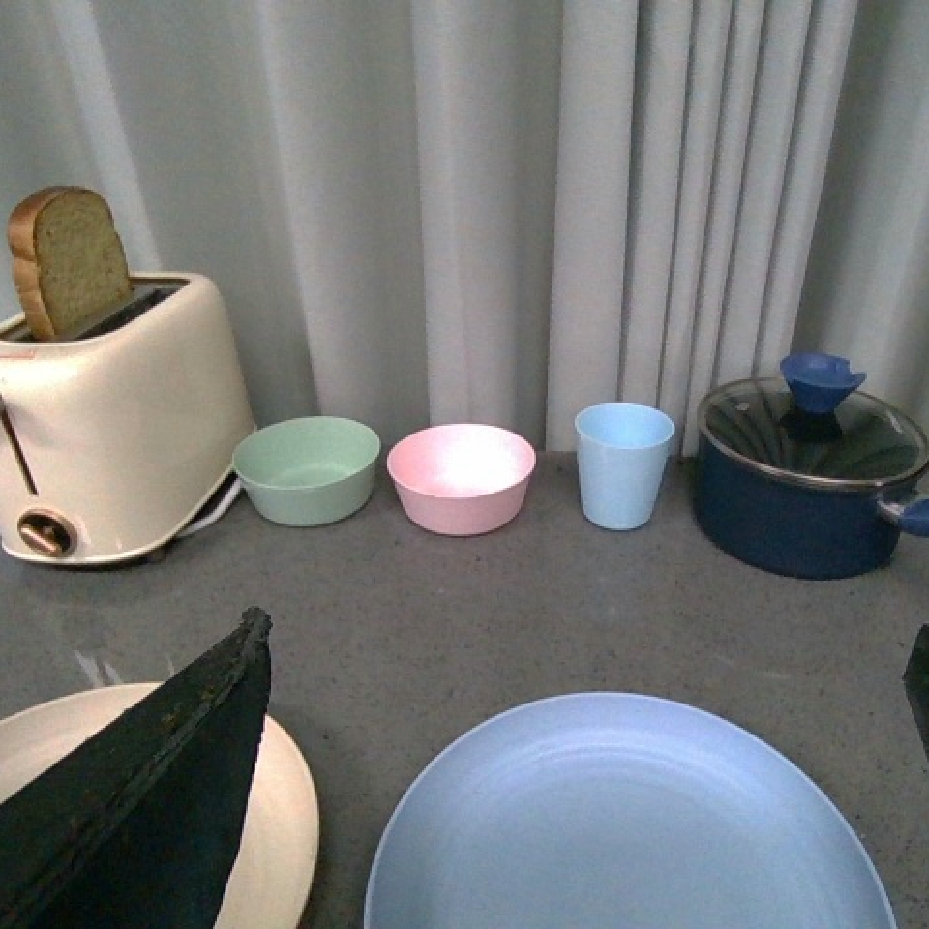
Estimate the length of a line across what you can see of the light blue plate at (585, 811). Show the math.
True size ~ 20.8 cm
Edges: (395, 810), (837, 810)
Apparent size = 837 - 395 = 442 px
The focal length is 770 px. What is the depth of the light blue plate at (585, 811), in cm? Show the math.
Distance = focal length * true size / apparent size = 770 * 20.8 / 442 = 36.2 cm
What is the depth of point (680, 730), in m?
0.414
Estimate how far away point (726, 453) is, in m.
0.558
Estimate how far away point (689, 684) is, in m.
0.472
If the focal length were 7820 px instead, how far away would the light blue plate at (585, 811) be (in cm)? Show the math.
Distance = focal length * true size / apparent size = 7820 * 20.8 / 442 = 368.0 cm
